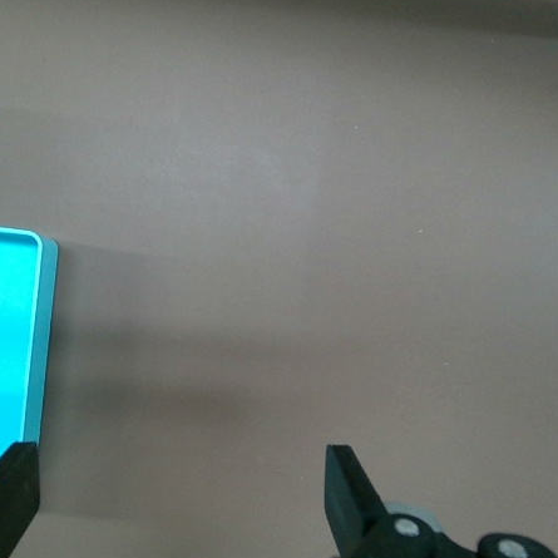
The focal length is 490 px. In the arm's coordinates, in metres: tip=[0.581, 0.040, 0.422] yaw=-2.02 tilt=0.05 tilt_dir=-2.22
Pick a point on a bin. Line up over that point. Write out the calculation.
Bin: at (40, 342)
Spot straight below the gripper: (188, 288)
Error right in the picture ≈ -0.161 m
Error up in the picture ≈ -0.049 m
Picture right, in the arm's axes = (cos(yaw), sin(yaw)) = (cos(-2.02), sin(-2.02)) = (-0.434, -0.901)
Picture up, in the arm's axes = (-sin(yaw), cos(yaw)) = (0.901, -0.434)
Move = error right × picture right + error up × picture up = -0.161 × (-0.434, -0.901) + (-0.049) × (0.901, -0.434) = (0.026, 0.166) m
New position = tip + move = (0.581, 0.040) + (0.026, 0.166) = (0.607, 0.206) m
Length of the move = √(0.026² + 0.166²) = 0.168 m
Lined up before the move (within 0.02 m)? 0.168 ≥ 0.02, so no
